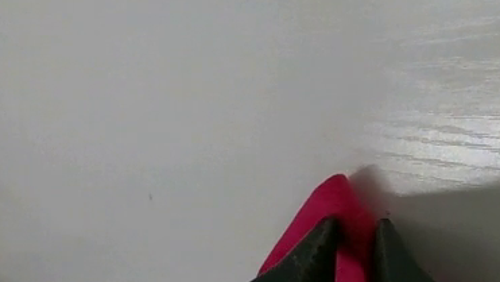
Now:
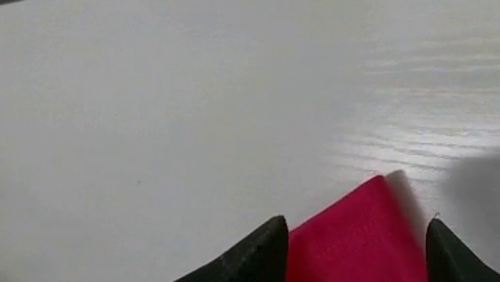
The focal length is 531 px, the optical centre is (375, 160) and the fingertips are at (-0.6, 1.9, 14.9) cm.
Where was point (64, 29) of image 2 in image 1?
[65, 14]
